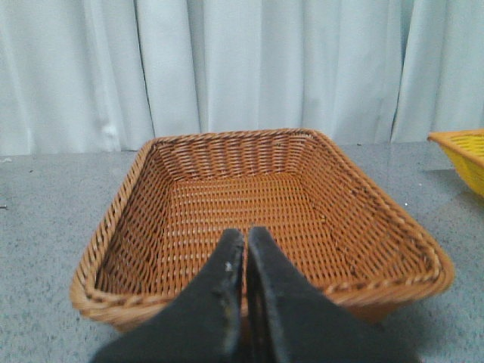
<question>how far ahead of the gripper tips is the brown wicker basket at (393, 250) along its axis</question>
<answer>147 mm</answer>
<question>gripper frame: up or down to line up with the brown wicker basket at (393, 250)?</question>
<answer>Down</answer>
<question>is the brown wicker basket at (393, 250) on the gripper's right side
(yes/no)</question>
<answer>Yes</answer>
